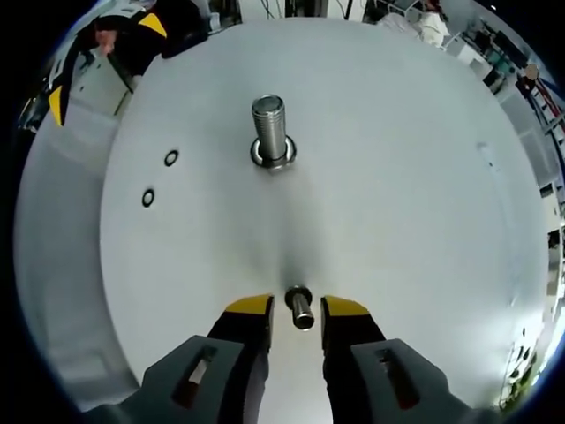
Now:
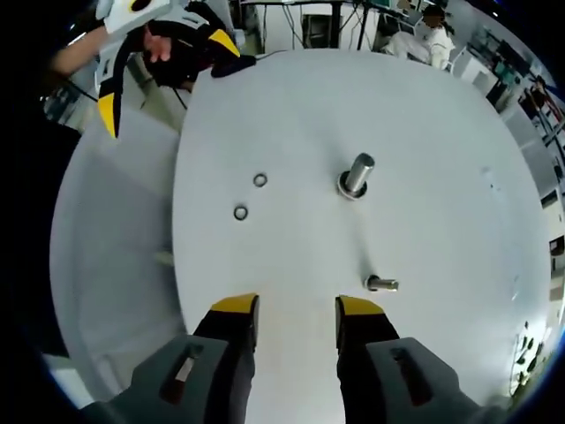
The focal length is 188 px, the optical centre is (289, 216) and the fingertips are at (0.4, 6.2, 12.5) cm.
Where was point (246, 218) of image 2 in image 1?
[153, 203]
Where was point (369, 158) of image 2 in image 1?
[274, 101]
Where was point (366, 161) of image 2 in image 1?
[267, 105]
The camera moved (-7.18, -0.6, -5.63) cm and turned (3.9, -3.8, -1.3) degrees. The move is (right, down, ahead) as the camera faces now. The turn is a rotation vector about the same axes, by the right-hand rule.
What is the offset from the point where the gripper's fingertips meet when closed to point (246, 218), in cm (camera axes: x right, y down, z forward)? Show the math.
Same point in image 1: (153, 203)
Lens distortion: too large to triangulate
Estimated depth ≈ 21.2 cm
Right of the camera = (x - centre x) * depth / focal length = (246 - 289) * 21.2 / 188 = -4.8 cm
Down from the camera = (y - centre y) * depth / focal length = (218 - 216) * 21.2 / 188 = 0.2 cm
Offset = (right, down, depth) - fingertips = (-4.8, 0.2, 21.2) - (0.4, 6.2, 12.5) = (-5.2, -6.0, 8.7) cm
Between the fingers? no
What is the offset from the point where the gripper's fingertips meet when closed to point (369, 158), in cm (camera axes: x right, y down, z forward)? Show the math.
Same point in image 1: (274, 101)
Lens distortion: too large to triangulate
Estimated depth ≈ 15.4 cm
Right of the camera ≈ 7.3 cm
Down from the camera ≈ -5.2 cm
Offset = (right, down, depth) - fingertips = (7.3, -5.2, 15.4) - (0.4, 6.2, 12.5) = (6.9, -11.4, 2.9) cm
Between the fingers? no
